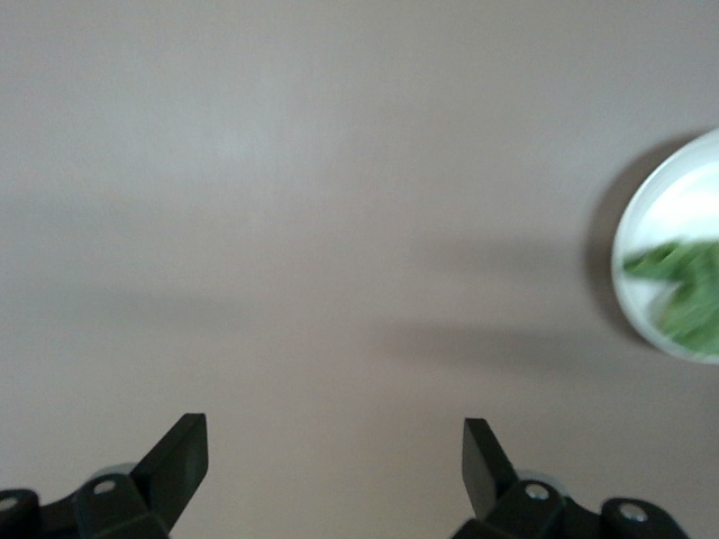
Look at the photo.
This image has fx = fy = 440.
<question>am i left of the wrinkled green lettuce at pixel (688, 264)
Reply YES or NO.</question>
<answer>YES.</answer>
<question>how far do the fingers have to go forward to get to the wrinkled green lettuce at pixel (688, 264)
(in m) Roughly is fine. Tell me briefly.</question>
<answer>0.21 m in the pointing direction.</answer>
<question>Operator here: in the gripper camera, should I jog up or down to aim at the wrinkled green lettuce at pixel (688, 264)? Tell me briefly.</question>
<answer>Up, in its own frame.</answer>
